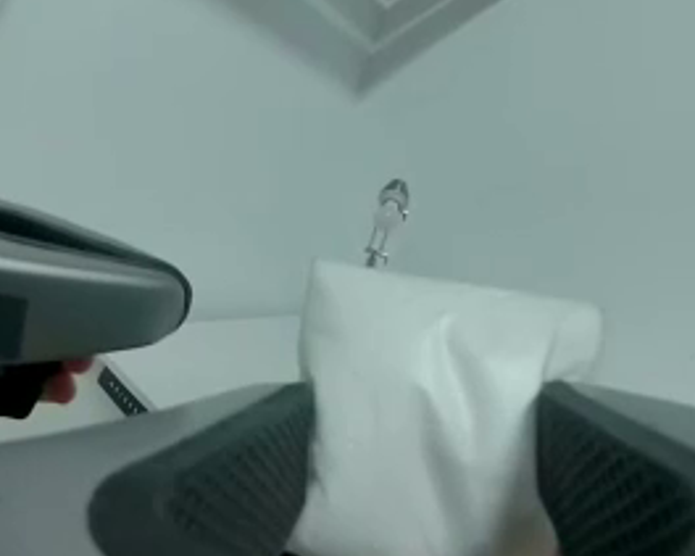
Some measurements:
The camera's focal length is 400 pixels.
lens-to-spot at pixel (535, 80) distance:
83 centimetres
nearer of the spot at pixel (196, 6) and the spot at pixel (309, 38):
the spot at pixel (196, 6)
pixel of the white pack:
(427, 420)
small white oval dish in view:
no
